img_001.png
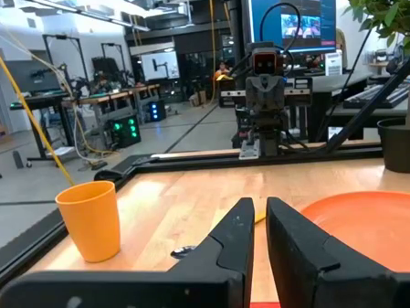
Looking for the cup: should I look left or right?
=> left
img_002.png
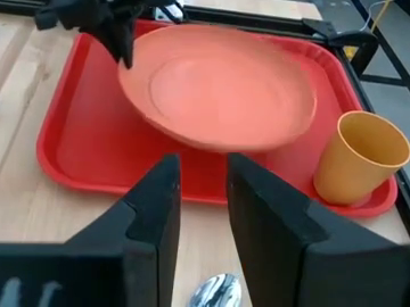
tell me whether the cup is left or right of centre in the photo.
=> right
